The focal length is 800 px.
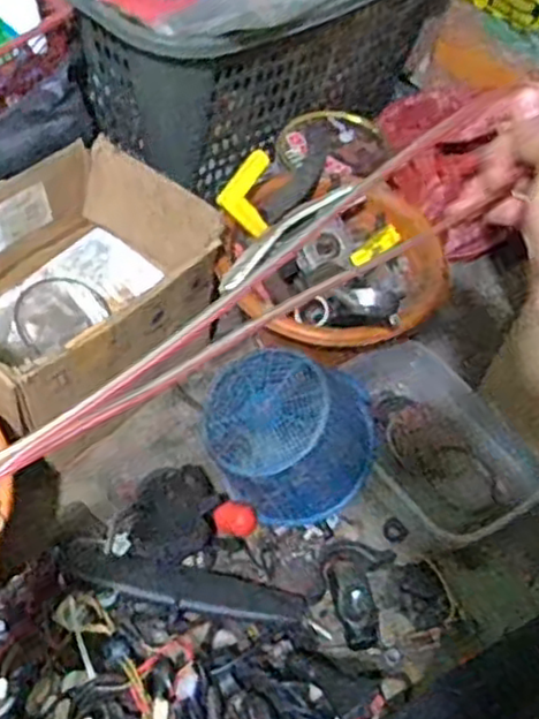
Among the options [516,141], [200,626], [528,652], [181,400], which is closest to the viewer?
[516,141]

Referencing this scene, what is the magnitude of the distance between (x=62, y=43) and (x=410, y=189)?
0.495 meters

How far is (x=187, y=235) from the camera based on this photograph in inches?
35.36

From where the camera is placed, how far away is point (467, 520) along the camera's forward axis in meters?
0.903

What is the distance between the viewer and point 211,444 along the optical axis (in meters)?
0.821

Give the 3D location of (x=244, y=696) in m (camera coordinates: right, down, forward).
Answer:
(-0.023, 0.312, 0.727)

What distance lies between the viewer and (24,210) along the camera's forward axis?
2.940ft

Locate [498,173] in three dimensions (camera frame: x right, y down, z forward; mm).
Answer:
(114, -93, 413)

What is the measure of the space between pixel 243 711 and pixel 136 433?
1.130ft

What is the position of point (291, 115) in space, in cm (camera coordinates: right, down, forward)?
(2.8, -31.9, 106.4)

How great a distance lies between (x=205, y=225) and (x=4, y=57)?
0.276 meters

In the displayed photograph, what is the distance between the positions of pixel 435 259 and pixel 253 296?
227 millimetres

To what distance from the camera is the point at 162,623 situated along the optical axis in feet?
2.513

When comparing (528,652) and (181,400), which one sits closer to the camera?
(528,652)

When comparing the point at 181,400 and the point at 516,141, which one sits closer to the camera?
the point at 516,141

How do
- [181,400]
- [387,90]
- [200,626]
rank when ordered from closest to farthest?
[200,626]
[181,400]
[387,90]

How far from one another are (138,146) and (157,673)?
62.6 cm

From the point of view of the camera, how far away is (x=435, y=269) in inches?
37.17

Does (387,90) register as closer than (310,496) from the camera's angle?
No

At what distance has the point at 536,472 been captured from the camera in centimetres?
90.1

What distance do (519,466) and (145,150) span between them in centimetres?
58.7

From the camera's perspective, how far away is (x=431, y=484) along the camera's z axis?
36.31 inches

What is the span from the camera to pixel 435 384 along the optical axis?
96.8cm
